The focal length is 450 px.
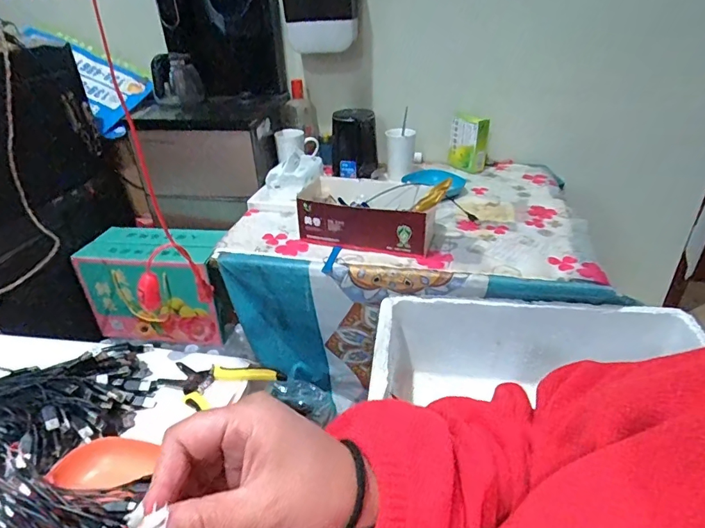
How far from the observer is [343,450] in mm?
256

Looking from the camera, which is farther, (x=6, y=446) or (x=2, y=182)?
(x=2, y=182)

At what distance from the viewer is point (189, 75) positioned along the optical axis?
109.2 centimetres

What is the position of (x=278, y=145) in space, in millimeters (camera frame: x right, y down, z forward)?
(-185, -295, 1114)

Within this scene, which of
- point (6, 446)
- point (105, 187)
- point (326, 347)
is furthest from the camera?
point (105, 187)

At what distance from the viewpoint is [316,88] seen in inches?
46.41

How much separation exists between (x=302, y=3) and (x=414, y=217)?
608 mm

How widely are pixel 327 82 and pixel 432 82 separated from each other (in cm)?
26.7

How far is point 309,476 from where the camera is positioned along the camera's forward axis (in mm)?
231

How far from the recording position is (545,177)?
1.133 m

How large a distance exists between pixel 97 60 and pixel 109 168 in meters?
0.336

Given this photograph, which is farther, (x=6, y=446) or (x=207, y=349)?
(x=207, y=349)

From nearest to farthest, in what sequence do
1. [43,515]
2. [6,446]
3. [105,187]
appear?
1. [43,515]
2. [6,446]
3. [105,187]

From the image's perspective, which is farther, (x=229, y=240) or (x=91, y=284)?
(x=91, y=284)

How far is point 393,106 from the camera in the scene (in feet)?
4.165

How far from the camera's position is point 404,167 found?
1150mm

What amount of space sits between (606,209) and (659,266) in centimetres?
31.1

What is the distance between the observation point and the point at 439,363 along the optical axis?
2.905 feet

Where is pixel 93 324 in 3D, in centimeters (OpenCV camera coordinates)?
(-62.3, 14.6, 107.2)

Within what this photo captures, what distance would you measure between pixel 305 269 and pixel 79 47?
0.923 m

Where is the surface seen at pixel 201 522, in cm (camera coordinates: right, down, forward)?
(-7.0, 12.1, 20.8)

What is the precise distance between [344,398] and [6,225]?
0.786 metres

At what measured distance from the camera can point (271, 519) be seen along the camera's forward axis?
0.714 ft
